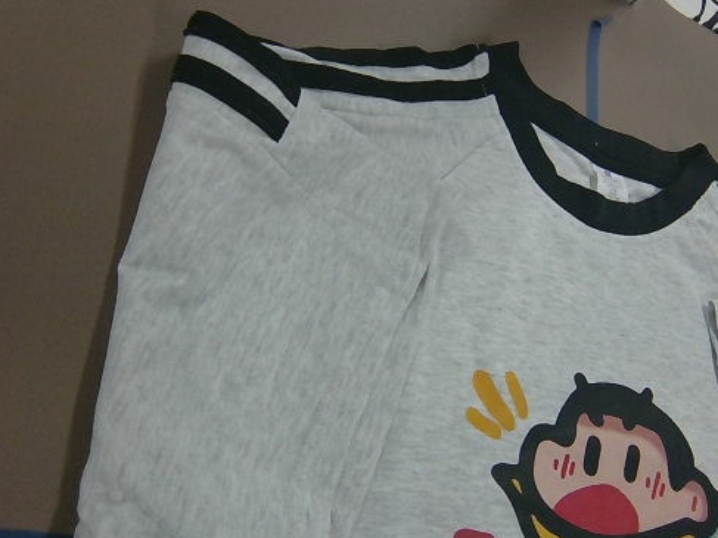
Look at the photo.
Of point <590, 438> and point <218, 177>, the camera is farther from point <590, 438>.
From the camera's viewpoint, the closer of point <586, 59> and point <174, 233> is point <174, 233>.
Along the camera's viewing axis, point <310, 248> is thirty-one centimetres out.
